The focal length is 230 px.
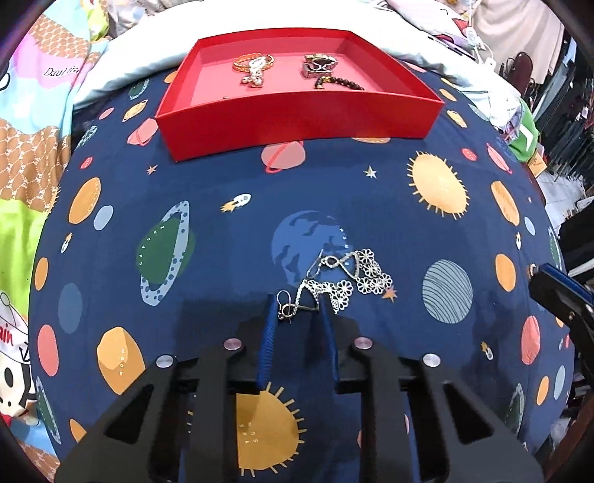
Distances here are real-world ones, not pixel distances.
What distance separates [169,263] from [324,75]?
27.2 centimetres

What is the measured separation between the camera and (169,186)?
157 millimetres

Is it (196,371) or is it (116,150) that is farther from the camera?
(116,150)

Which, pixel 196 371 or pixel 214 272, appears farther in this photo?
pixel 214 272

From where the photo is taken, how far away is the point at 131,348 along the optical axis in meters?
0.107

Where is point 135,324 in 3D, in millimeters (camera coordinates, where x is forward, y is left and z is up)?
(114, 105, -54)

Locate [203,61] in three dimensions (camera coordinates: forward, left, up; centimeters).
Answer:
(24.4, 14.2, 27.4)

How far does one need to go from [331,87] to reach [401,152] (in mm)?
121

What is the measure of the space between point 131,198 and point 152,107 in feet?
0.497

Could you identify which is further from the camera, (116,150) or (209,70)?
(209,70)

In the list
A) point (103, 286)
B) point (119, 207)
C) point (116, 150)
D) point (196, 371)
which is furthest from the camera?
point (116, 150)

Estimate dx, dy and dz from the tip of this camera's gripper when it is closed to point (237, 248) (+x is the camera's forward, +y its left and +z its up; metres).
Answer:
(0.009, 0.037, 0.031)

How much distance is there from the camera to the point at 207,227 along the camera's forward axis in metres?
0.144

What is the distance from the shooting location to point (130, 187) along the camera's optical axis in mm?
156

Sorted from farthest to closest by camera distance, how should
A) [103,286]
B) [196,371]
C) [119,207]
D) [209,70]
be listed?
1. [209,70]
2. [119,207]
3. [103,286]
4. [196,371]

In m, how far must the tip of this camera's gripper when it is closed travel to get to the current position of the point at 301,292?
0.006

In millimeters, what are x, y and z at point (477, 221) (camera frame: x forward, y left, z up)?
(160, -164, 18)

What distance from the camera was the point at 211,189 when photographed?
0.513 ft

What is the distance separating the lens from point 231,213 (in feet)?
0.489

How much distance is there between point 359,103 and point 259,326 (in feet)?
0.543

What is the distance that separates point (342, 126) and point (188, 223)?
0.141 meters

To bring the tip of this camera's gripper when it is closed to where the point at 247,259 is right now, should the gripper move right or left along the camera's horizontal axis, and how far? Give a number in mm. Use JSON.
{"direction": "left", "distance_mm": 30}

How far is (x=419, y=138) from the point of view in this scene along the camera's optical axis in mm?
194

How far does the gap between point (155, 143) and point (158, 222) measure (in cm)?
9.6

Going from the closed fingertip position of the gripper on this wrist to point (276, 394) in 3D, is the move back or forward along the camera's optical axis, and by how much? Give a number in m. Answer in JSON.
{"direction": "back", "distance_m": 0.024}

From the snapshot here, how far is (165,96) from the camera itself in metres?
0.131

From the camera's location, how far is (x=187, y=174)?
0.162 metres
